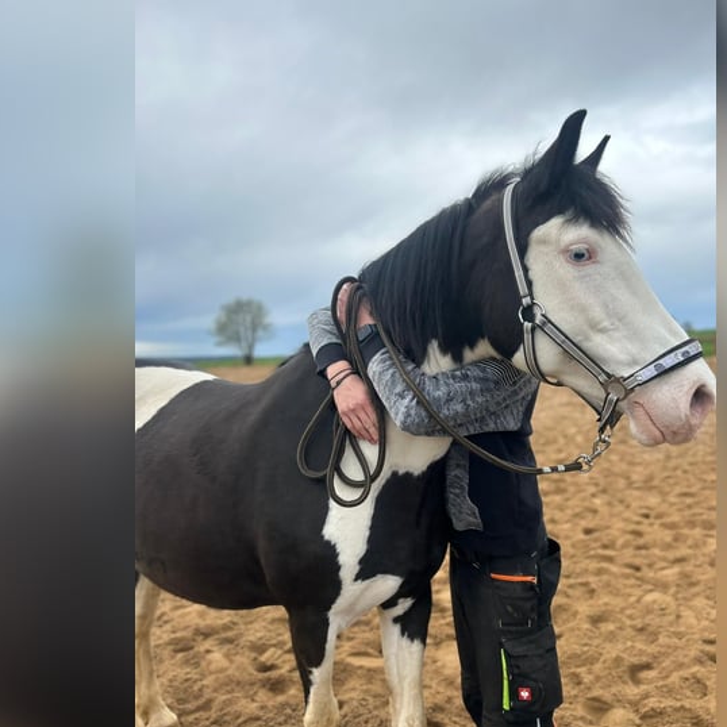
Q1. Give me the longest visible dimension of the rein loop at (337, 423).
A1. 1.5 feet.

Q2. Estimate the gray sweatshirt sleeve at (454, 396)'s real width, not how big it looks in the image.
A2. 0.4 feet.

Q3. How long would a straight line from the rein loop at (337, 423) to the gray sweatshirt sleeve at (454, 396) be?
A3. 0.9 feet.

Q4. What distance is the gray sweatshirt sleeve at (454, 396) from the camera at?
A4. 5.6 feet.

